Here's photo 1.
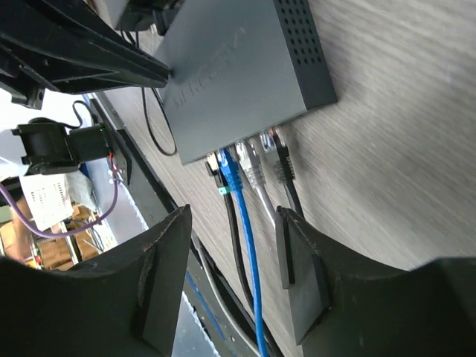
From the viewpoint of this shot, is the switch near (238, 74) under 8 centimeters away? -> No
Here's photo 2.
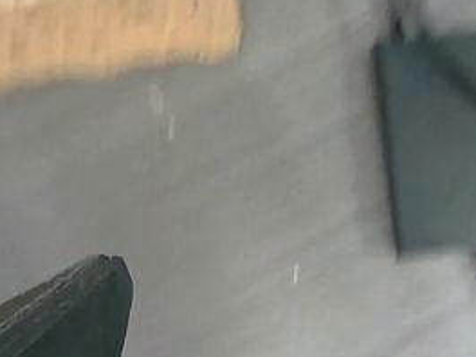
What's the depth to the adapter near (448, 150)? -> 31.9 centimeters
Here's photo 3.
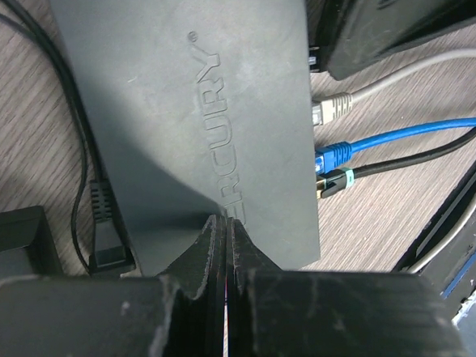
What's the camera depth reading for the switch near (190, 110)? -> 13.0 centimeters
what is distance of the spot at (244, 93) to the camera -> 13.8 centimeters
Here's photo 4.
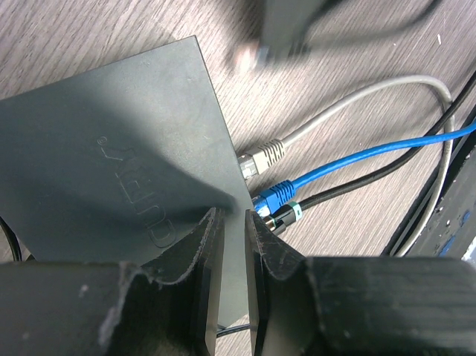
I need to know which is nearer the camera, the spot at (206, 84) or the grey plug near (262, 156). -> The spot at (206, 84)
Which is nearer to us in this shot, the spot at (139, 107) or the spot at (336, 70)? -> The spot at (139, 107)
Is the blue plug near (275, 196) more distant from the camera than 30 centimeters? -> No
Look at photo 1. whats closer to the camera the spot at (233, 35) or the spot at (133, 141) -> The spot at (233, 35)
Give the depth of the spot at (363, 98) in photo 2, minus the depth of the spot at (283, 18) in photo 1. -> 22.7 centimeters
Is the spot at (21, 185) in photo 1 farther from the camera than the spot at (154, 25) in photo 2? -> Yes
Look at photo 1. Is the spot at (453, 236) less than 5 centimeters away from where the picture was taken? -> No
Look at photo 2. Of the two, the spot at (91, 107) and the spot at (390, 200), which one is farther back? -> The spot at (91, 107)
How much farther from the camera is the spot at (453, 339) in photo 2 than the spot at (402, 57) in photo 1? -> 22.6 centimeters
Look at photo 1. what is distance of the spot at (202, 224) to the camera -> 33.6 centimeters
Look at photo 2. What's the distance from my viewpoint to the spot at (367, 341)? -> 35.6 centimeters
